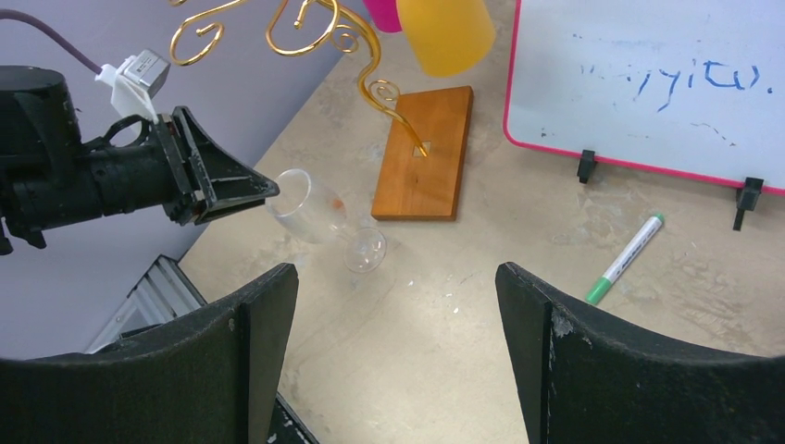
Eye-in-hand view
The distance separating the marker from the fingertips is 39 centimetres.
In the gripper's forward direction, the gap from the tips to the whiteboard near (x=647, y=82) measures 28 centimetres.
The lateral correction needed for the whiteboard is to the right.
